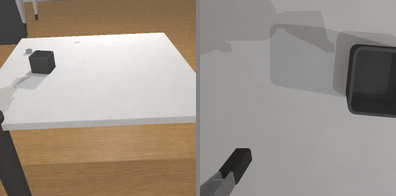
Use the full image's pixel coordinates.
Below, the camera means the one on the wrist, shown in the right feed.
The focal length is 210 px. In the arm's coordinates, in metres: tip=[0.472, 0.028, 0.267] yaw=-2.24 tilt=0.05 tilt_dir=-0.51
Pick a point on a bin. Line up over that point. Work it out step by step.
Bin: pixel (381, 80)
Where the gripper would land: (335, 80)
Error right in the image ≈ 0.075 m
Error up in the image ≈ 0.002 m
Image right, in the arm's axes = (cos(yaw), sin(yaw)) = (cos(-2.24), sin(-2.24)) = (-0.620, -0.784)
Image up, in the arm's axes = (-sin(yaw), cos(yaw)) = (0.784, -0.620)
Move = error right * image right + error up * image up = 0.075 * (-0.620, -0.784) + 0.002 * (0.784, -0.620) = (-0.045, -0.060) m
New position = tip + move = (0.472, 0.028) + (-0.045, -0.060) = (0.427, -0.032) m
Distance to move = sqrt((-0.045)^2 + (-0.060)^2) = 0.075 m
Lined up before the move (within 0.02 m)? 0.075 >= 0.02, so no
